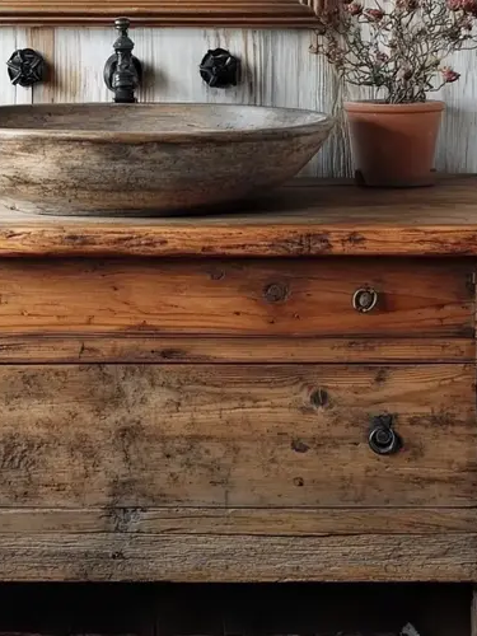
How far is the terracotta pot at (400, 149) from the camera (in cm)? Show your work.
Endpoints: (344, 106), (444, 106)
True size: about 15.8 cm
Size in the image = 444 - 344 = 100 px
Focal length: about 1420 px
Distance from the camera = focal length * true size / size in the image = 1420 * 15.8 / 100 = 224.4 cm
